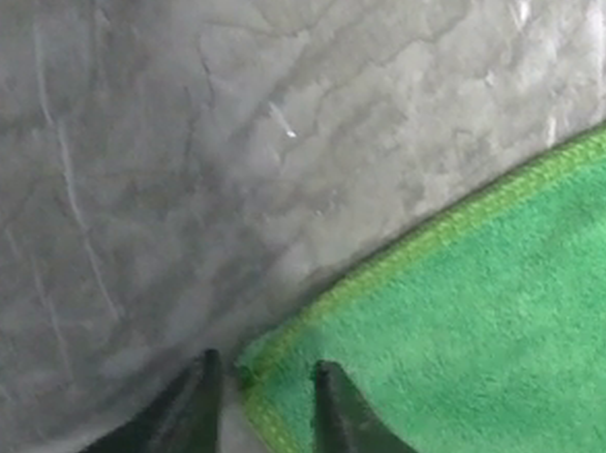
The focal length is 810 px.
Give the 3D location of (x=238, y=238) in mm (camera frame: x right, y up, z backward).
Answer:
(-11, -2, -144)

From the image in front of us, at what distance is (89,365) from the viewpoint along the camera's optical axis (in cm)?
14.2

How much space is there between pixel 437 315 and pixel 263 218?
45 mm

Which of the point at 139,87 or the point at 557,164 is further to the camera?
the point at 557,164

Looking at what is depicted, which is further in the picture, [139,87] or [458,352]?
[458,352]

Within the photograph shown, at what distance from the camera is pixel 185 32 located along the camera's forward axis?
0.128 metres

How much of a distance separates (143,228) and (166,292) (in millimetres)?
13

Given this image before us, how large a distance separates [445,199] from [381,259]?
0.056 feet

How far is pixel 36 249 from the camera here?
13.1 centimetres

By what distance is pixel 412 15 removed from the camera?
14.1cm

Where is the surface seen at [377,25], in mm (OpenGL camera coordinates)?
(13, 34, -139)

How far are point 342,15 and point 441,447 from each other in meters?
0.099

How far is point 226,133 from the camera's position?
13.6 centimetres

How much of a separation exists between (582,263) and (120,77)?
10.6cm

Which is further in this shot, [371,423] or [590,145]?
[590,145]

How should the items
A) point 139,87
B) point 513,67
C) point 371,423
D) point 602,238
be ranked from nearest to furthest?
point 371,423, point 139,87, point 513,67, point 602,238

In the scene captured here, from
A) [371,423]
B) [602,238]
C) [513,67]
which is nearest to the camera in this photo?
[371,423]

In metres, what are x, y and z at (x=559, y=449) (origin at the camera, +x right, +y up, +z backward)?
(0.063, -0.055, -0.196)

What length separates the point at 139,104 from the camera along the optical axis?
129mm

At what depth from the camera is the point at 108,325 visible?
5.52 inches

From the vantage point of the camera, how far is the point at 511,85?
0.154 meters

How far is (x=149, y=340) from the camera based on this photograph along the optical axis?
0.473ft

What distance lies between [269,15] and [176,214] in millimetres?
36
